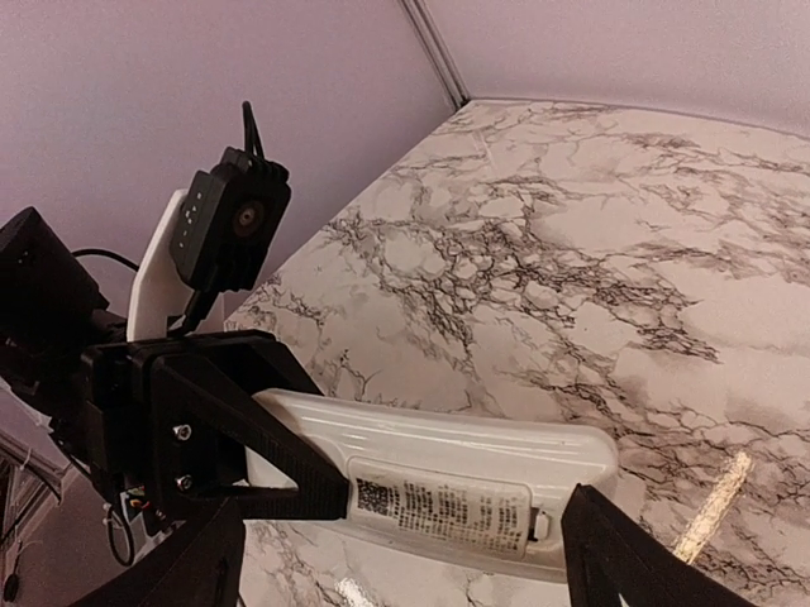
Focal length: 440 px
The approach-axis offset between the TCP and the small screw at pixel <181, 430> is forty-two millimetres.
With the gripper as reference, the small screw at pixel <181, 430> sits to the left.
